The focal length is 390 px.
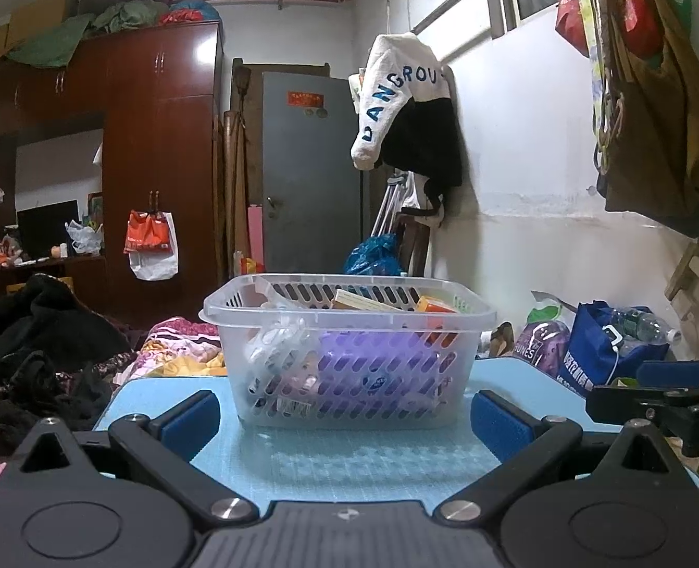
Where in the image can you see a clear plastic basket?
(349, 352)

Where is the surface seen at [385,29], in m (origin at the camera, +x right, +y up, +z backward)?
(0.241, 1.686, -2.163)

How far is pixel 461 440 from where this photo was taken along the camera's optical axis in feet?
1.17

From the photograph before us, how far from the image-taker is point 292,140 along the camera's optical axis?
8.908ft

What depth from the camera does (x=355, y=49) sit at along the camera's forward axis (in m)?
2.79

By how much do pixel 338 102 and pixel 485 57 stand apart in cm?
169.3

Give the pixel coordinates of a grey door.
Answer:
[307,170]

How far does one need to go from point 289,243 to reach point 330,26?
1.94 metres

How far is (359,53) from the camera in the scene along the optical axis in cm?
270.0

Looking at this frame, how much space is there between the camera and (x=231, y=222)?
2697 mm

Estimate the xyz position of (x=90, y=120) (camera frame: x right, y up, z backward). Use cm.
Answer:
(-184.9, 121.1, -215.8)

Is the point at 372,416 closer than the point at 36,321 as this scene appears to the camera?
Yes

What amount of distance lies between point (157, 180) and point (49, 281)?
1.30m

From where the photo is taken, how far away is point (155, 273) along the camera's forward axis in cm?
228.4

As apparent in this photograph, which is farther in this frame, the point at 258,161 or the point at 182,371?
the point at 258,161

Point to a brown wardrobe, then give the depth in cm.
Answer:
(156,143), 219.6 cm

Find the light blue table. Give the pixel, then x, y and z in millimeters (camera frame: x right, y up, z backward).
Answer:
(344, 462), at (-4, -160, -325)

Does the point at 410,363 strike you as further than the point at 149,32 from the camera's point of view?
No

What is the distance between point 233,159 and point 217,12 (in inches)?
55.45

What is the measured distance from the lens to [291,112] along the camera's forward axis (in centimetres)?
267.2

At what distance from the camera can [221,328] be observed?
34.7 centimetres
